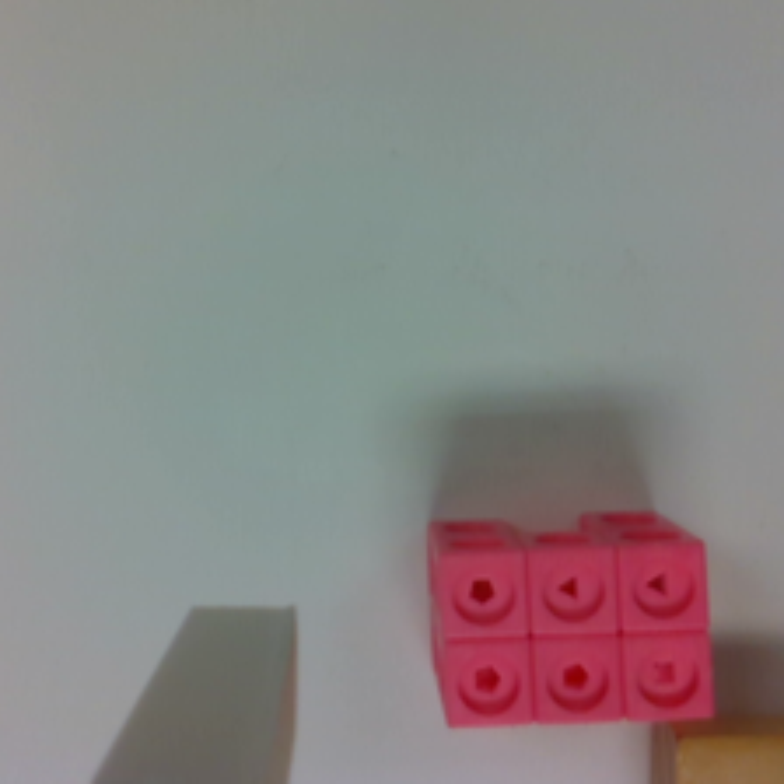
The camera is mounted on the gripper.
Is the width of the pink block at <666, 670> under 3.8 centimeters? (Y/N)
Y

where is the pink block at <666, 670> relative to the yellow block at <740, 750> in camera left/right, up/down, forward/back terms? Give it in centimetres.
left by 2.2 centimeters, up by 2.4 centimeters, back by 1.7 centimeters

